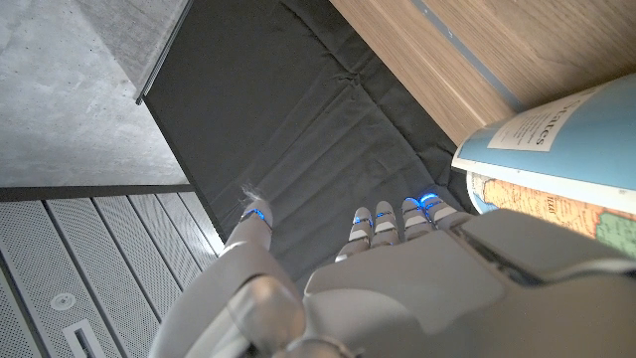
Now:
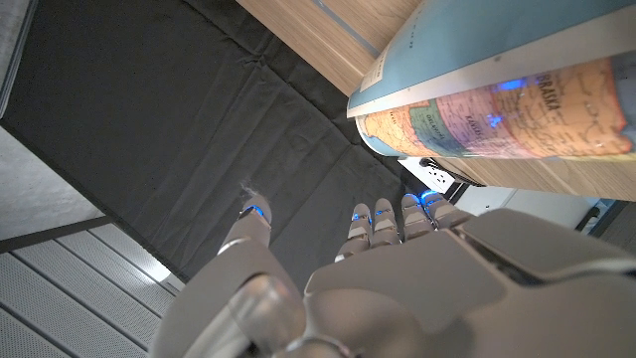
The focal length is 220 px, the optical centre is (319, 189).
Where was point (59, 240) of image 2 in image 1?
[158, 197]
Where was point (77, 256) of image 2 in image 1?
[166, 212]
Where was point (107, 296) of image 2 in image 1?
[178, 254]
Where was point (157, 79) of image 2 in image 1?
[259, 83]
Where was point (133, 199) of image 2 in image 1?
[216, 182]
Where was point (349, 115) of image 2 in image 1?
[456, 165]
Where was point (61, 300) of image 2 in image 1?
[148, 246]
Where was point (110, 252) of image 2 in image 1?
[189, 216]
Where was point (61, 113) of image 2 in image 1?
[183, 100]
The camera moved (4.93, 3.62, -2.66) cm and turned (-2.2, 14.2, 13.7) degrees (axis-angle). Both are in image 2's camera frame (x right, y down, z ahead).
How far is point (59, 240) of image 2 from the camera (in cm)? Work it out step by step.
In image 1: (158, 197)
Lens distortion: small
Corrected for the turn = (158, 197) rotated by (2.2, -14.2, -13.7) degrees = (63, 245)
Disparity in y = 245 - 240 = 5 px, too small to triangulate
Depth ≈ 141.5 cm
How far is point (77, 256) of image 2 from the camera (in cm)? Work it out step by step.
In image 1: (166, 212)
Lens distortion: small
Corrected for the turn = (166, 212) rotated by (2.2, -14.2, -13.7) degrees = (81, 259)
Disparity in x = 81 - 77 = 4 px, too small to triangulate
Depth ≈ 141.0 cm
